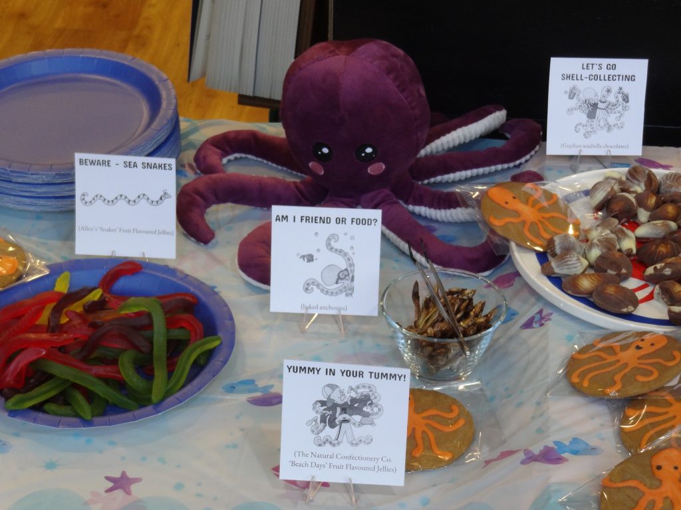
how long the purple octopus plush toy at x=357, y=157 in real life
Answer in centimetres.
38.9 cm

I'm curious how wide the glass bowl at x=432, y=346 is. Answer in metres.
0.115 m

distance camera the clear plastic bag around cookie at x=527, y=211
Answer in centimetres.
148.4 cm

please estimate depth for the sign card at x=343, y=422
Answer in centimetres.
119.9 cm

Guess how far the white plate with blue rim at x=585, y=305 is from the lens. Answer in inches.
54.0 in

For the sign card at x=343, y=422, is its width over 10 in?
No

